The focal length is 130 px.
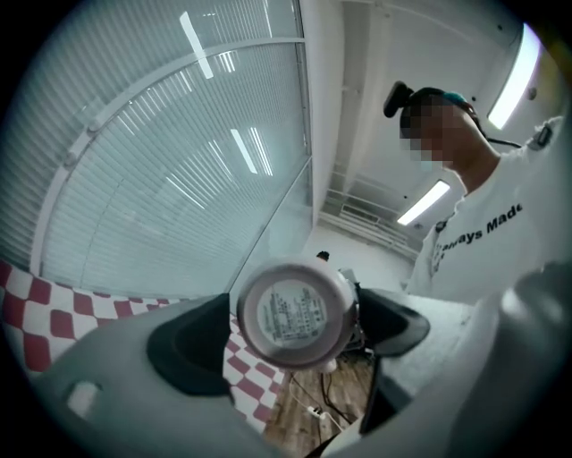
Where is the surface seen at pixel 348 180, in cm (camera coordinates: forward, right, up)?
(271.0, 123.4, 103.5)

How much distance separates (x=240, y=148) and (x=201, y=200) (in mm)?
322

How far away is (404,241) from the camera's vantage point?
2.780 meters

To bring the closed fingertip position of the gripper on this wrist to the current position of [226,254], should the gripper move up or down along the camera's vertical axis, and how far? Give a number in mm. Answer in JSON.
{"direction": "down", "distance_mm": 117}

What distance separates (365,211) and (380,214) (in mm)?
535

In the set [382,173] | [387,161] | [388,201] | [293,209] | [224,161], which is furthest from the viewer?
[388,201]

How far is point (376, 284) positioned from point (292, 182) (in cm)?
326.7

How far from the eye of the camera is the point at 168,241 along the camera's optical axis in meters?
0.430

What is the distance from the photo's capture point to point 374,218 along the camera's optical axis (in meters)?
2.831

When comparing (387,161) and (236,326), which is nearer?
(236,326)

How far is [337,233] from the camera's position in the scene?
3.518 m

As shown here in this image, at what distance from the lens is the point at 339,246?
11.029 feet

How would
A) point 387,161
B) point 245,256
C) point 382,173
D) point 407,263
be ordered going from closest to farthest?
point 245,256 < point 387,161 < point 382,173 < point 407,263

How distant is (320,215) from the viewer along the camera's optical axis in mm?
3420

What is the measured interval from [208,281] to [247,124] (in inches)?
35.58

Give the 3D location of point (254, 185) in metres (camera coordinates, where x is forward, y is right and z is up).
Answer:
(0.809, -0.232, 0.266)

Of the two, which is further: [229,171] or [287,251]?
[287,251]

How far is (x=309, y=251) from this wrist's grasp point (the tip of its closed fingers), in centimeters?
326.7

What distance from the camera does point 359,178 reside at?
101.87 inches

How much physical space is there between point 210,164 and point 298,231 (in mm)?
1809

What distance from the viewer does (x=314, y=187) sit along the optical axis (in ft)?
6.602

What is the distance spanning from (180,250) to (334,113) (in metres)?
2.263

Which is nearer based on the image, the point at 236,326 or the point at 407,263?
the point at 236,326

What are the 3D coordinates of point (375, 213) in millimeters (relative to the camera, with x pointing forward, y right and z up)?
(3086, 2144, 370)

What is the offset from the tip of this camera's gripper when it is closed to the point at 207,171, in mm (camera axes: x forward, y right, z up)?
(381, -359, 292)

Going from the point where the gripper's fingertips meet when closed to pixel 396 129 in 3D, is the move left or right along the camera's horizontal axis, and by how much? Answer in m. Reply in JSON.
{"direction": "right", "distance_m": 1.554}

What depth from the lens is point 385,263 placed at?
3.111 m
